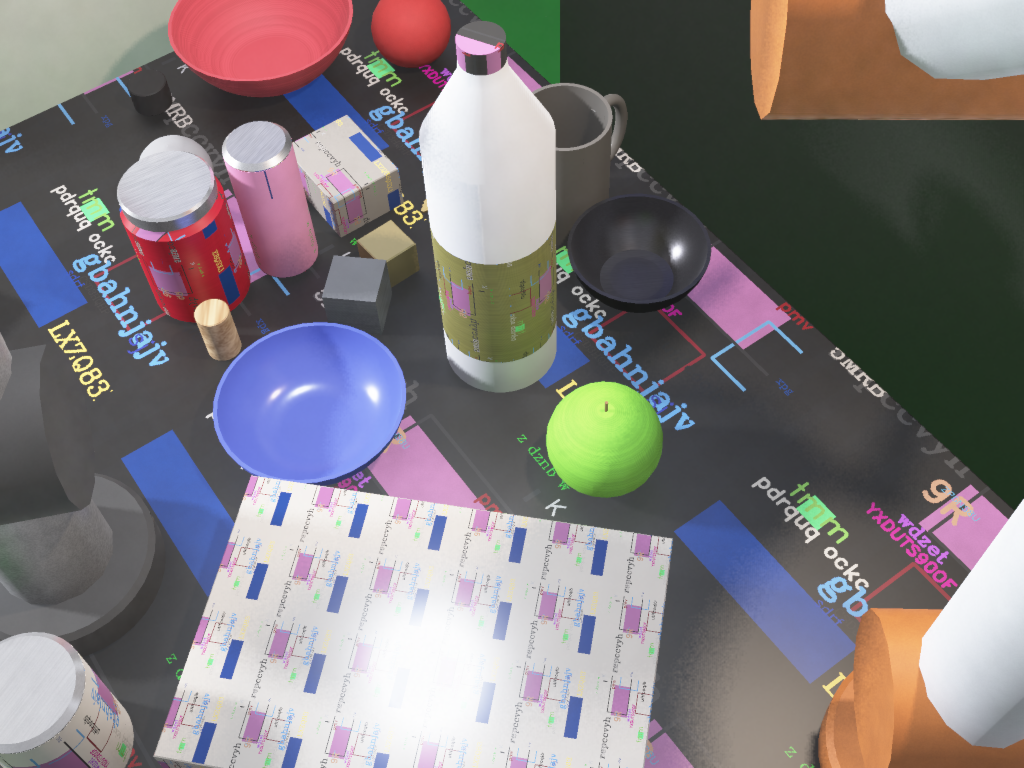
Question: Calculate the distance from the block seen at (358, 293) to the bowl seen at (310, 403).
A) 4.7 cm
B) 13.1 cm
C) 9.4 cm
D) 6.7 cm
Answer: C

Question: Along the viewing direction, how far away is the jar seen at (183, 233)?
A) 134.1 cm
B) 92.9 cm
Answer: B

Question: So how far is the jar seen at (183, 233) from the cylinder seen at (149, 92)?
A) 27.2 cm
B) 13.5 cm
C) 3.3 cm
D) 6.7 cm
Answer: A

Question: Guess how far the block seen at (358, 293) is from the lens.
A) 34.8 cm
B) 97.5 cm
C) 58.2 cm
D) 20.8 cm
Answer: B

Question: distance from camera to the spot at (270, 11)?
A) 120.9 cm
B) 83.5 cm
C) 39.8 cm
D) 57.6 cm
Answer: A

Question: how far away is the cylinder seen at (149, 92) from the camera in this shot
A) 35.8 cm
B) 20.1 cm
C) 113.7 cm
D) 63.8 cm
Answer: C

